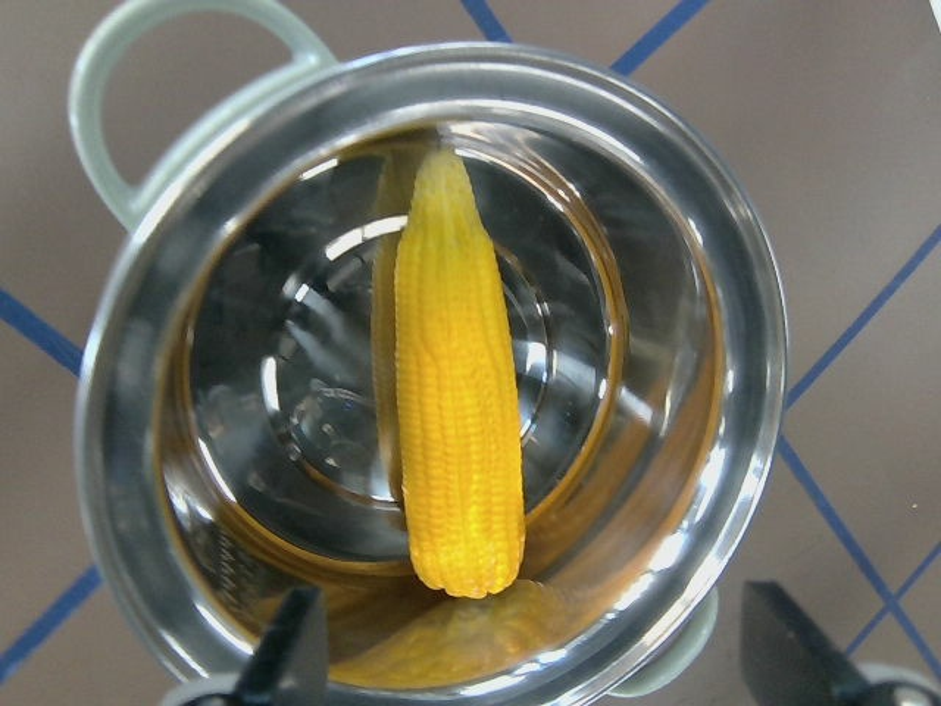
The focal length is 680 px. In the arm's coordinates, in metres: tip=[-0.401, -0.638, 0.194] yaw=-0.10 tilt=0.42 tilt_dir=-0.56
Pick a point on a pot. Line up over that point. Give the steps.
Pot: at (233, 481)
Where the gripper would land: (397, 426)
Offset right in the image: about -0.061 m
Offset up in the image: about -0.022 m
Image right, in the arm's axes = (cos(yaw), sin(yaw)) = (cos(-0.10), sin(-0.10)) = (0.995, -0.100)
Image up, in the arm's axes = (-sin(yaw), cos(yaw)) = (0.100, 0.995)
Move = offset right * image right + offset up * image up = -0.061 * (0.995, -0.100) + (-0.022) * (0.100, 0.995) = (-0.063, -0.016) m
New position = tip + move = (-0.401, -0.638) + (-0.063, -0.016) = (-0.464, -0.654) m
Distance to move = sqrt((-0.063)^2 + (-0.016)^2) = 0.065 m
Lined up before moving (within 0.02 m)? 0.065 >= 0.02, so no
